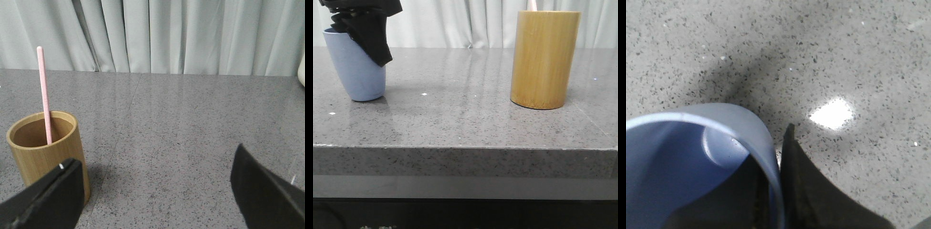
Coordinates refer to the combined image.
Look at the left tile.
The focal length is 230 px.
Along the gripper's forward direction, how far do the fingertips have left to the bamboo cylinder seen at <45, 152>? [m] Answer: 0.134
Along the gripper's forward direction, how far do the fingertips have left to the single pale pink chopstick seen at <44, 91>? [m] Answer: 0.208
